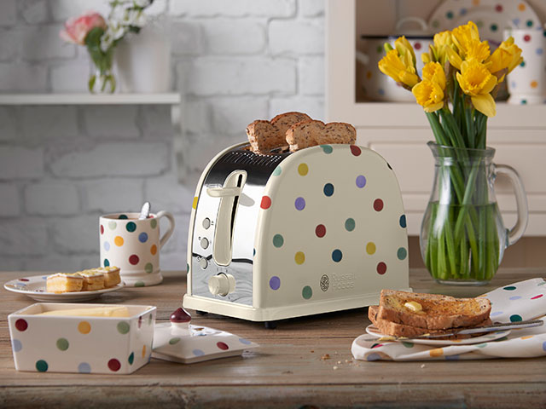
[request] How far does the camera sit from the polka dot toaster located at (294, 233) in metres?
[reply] It's roughly 1.29 meters from the lens.
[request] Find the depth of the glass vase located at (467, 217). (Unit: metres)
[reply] That's 1.51 meters.
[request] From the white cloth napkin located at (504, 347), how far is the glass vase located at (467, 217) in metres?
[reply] That's roughly 0.39 meters.
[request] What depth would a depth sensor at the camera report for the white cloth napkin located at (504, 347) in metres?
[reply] 1.14 meters from the camera.
